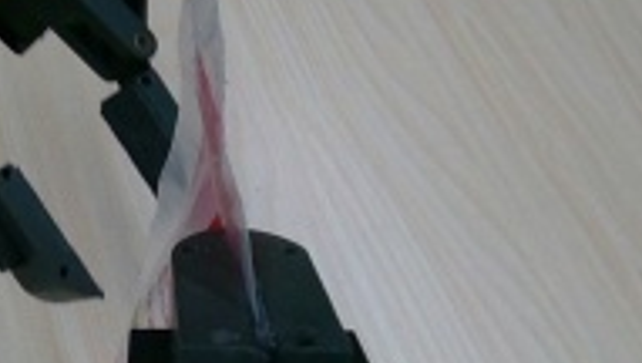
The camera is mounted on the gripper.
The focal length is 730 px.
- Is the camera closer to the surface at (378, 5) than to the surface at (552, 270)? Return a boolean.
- false
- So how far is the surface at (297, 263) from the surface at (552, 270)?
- 32.1 centimetres
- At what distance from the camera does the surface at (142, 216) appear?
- 34.9 centimetres
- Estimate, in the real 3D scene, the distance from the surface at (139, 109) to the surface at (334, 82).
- 22.4 centimetres
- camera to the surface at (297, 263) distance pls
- 10.3 centimetres
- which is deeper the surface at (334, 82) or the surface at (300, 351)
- the surface at (334, 82)
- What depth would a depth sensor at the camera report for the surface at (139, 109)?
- 21.1 centimetres
